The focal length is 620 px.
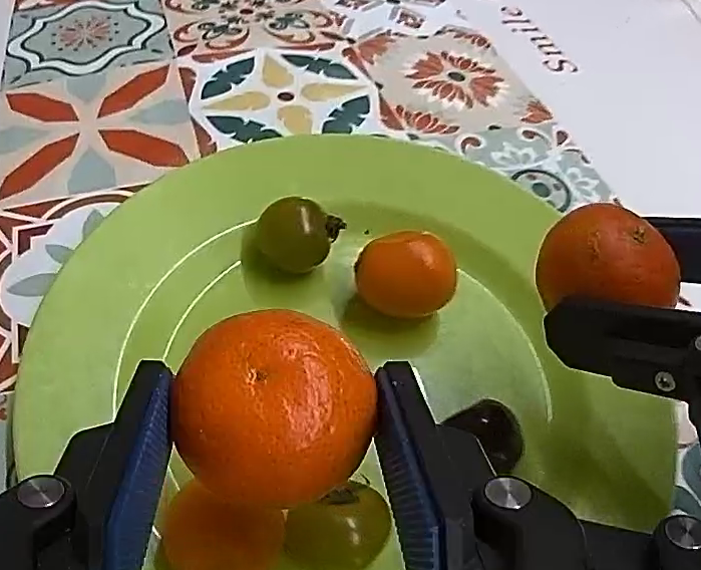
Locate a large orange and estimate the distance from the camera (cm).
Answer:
[276, 407], 10.4 cm

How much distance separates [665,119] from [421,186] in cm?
20.2

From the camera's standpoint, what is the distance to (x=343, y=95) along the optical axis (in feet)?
1.004

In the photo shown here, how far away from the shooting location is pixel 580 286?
0.481 ft

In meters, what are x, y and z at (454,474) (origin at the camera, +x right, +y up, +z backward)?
(0.016, -0.029, -0.090)

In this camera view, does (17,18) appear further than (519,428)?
Yes

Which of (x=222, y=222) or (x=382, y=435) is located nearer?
(x=382, y=435)

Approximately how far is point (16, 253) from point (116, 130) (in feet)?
0.270

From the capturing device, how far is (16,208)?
0.773ft

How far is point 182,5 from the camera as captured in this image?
346 millimetres

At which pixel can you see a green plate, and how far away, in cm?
(181, 302), 21.0 cm

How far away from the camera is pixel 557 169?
0.966ft

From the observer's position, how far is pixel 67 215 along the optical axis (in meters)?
0.237

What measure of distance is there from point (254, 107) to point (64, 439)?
0.189m

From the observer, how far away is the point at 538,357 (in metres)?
0.219

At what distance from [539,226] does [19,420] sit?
20.1 centimetres

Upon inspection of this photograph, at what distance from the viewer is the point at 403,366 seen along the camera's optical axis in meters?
0.120

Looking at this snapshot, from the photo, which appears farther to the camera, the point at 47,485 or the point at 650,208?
the point at 650,208

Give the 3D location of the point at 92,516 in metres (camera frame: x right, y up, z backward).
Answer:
(-0.033, -0.032, -0.073)
